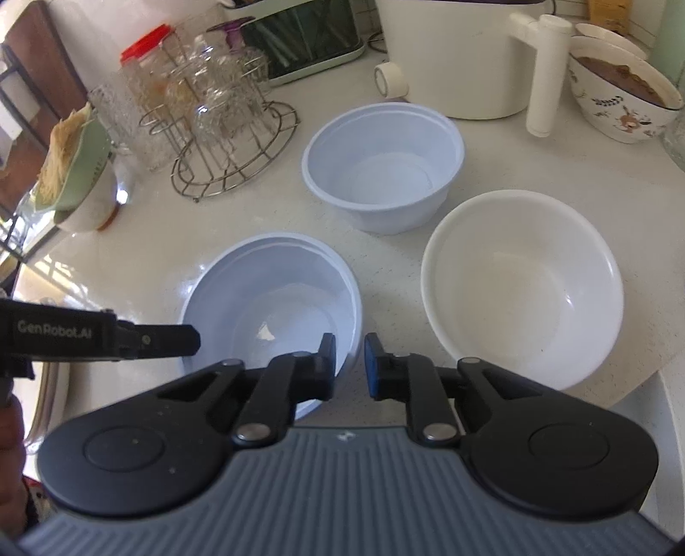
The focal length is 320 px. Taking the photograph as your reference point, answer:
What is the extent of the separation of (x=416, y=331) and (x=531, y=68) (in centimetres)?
26.3

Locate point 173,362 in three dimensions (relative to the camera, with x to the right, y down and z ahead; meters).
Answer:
(-0.141, 0.082, 0.220)

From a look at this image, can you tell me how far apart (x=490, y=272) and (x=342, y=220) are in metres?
0.120

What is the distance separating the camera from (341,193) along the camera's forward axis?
26.0 cm

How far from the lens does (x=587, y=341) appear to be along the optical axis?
136mm

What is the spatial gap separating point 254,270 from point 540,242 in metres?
0.183

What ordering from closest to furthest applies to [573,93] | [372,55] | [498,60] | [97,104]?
[498,60]
[573,93]
[97,104]
[372,55]

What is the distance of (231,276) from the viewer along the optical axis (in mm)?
185

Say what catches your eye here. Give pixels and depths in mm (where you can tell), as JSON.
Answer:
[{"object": "pale counter", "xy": [266, 205], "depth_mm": 280}, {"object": "white ceramic bowl", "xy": [522, 286], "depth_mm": 185}, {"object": "wire glass rack", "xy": [231, 145]}]

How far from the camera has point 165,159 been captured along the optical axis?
0.360 meters

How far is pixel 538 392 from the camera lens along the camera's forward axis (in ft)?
0.209

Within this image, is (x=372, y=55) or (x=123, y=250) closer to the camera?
(x=123, y=250)

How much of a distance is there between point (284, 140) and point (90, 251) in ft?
1.008

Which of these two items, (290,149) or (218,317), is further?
(290,149)

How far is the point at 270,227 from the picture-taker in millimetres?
265

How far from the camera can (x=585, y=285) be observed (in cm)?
15.5

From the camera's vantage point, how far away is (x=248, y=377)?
3.31 inches

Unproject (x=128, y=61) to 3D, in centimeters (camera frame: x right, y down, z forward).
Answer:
(-30.3, -27.8, 29.4)
